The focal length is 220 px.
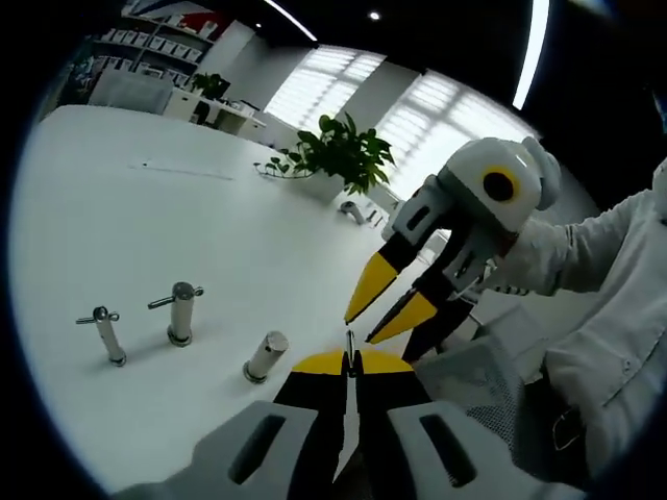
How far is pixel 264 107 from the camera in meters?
3.355

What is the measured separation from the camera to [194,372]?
138 millimetres

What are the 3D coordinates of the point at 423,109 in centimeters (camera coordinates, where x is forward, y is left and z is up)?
(221.6, -94.8, 182.1)

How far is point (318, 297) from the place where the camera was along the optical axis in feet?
1.155

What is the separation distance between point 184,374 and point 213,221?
269 millimetres

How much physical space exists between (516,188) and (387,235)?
97mm

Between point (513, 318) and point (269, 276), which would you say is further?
point (513, 318)

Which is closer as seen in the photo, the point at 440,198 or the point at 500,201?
the point at 500,201

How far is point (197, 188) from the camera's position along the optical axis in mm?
367

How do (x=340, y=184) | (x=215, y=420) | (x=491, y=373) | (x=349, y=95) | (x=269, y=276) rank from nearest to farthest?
(x=215, y=420), (x=491, y=373), (x=269, y=276), (x=340, y=184), (x=349, y=95)

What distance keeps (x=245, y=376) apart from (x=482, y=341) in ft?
0.995

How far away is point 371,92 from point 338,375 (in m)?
3.339

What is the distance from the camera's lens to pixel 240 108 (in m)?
2.743

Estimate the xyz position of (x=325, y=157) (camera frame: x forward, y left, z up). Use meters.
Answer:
(0.764, 0.083, 0.362)

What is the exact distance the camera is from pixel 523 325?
3.702 ft

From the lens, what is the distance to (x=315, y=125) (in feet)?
9.732

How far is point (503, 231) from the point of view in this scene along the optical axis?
135 millimetres

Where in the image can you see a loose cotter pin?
[350,342]
